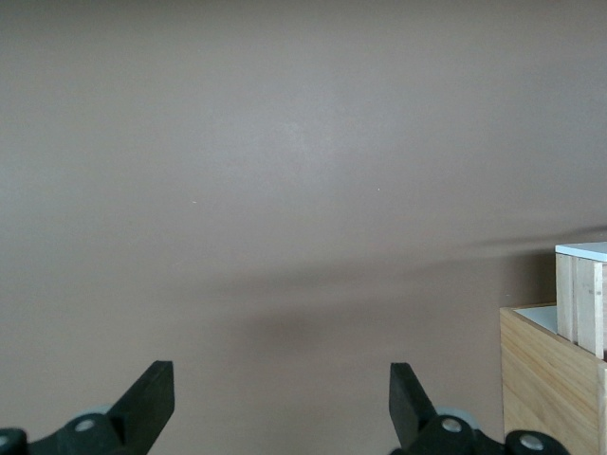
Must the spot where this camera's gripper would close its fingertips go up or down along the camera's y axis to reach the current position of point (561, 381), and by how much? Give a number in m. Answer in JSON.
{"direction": "down", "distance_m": 0.119}

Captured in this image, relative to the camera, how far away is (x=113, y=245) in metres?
0.550

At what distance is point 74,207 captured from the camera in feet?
1.780

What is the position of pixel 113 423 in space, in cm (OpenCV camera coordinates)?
(-5.9, 5.9, 11.2)

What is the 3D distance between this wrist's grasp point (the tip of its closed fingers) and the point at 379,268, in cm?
41.3

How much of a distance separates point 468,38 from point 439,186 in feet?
0.701

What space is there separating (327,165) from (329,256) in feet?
0.445

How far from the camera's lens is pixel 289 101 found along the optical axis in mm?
530

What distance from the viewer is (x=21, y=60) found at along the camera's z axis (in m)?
0.519

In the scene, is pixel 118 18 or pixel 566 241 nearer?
pixel 118 18

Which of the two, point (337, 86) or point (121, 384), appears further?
point (121, 384)

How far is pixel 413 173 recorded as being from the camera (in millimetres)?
544

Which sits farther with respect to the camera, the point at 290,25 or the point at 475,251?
the point at 475,251

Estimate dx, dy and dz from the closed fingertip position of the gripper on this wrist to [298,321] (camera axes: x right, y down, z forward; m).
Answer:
(-0.002, 0.077, 0.402)

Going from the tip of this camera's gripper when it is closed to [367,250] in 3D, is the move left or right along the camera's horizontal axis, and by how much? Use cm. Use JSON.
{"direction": "right", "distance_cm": 10.2}

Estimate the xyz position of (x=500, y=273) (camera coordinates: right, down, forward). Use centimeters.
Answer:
(29.9, 6.5, 56.4)

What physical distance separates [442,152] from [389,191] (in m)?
0.097

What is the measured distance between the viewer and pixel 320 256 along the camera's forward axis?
556mm

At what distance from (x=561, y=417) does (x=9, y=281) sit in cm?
78.6

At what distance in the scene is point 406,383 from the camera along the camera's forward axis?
5.12 inches

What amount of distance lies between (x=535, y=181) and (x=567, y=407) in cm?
30.8

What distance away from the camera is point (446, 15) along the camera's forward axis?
0.519 meters

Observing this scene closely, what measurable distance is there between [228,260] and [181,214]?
0.317 ft

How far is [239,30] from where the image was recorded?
51.8 cm

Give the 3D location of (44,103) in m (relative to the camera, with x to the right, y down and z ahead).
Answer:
(-0.379, -0.185, 0.526)
